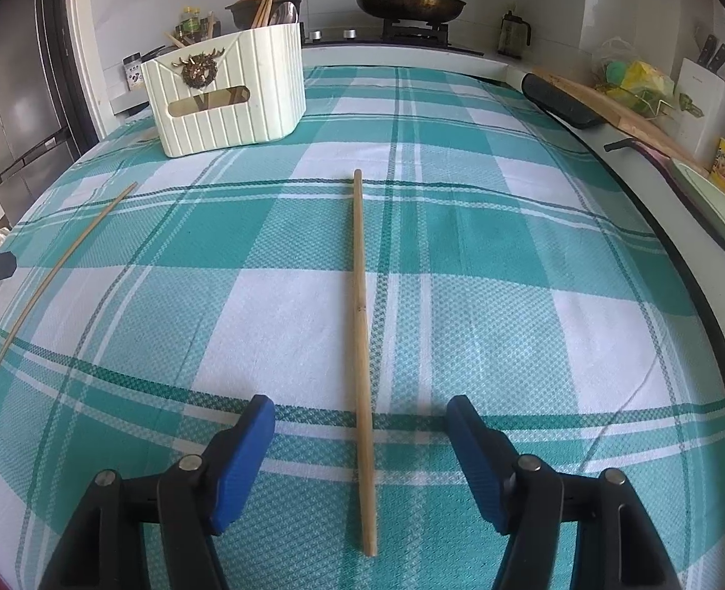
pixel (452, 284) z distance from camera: 16.2cm
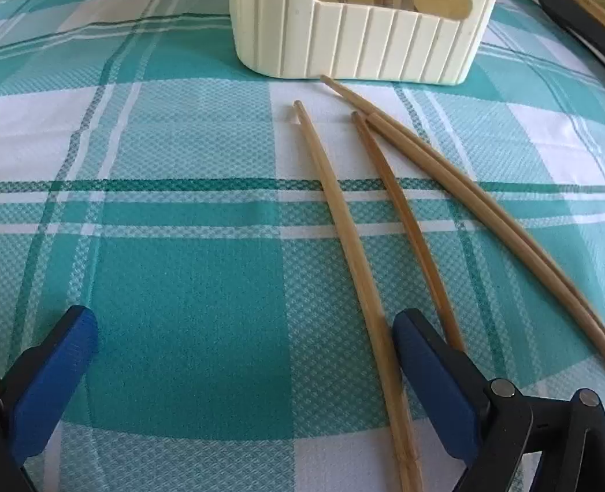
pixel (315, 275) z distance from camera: 12.7cm
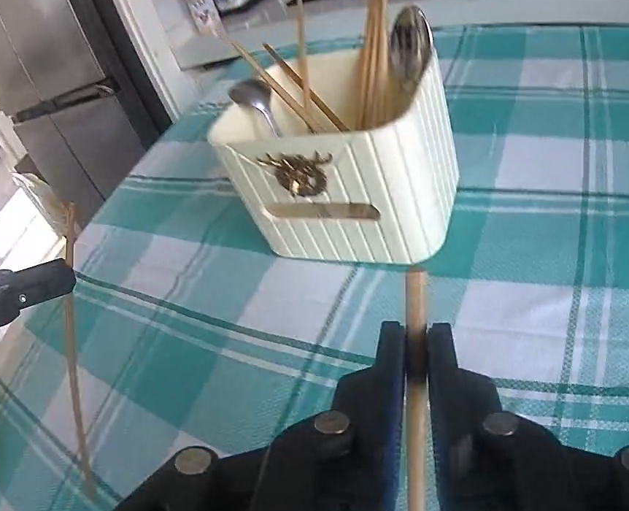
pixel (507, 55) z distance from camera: 50.1cm
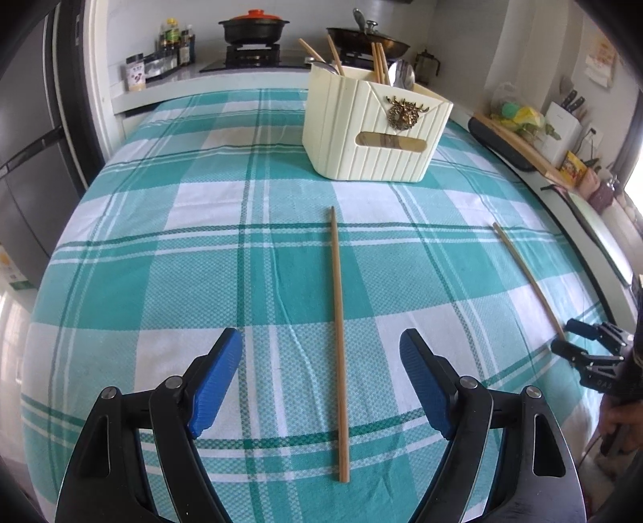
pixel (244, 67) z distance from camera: 52.4cm
